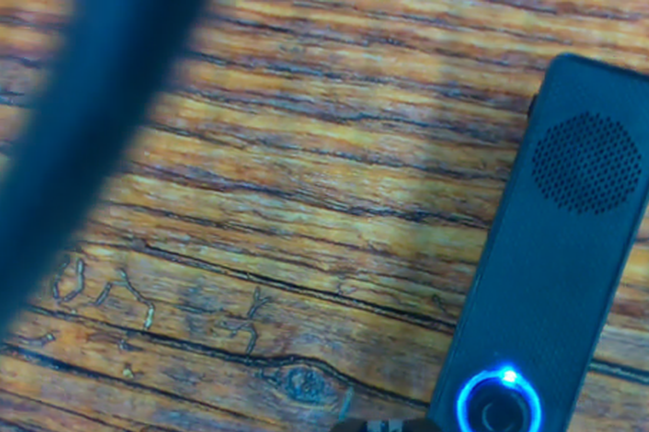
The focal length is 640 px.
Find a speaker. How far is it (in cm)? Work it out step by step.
Pixel: (605, 109)
Edge pixels: (489, 235), (617, 281)
Size in pixels = sqrt((617 - 489)^2 + (281 - 235)^2) = 136 px
Actual size ≈ 5.8 cm
Distance = focal length * actual size / size in pixels = 640 * 5.8 / 136 = 27.3 cm
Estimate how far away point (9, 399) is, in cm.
35.8
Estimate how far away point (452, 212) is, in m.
0.34
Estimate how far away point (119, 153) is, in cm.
35.1
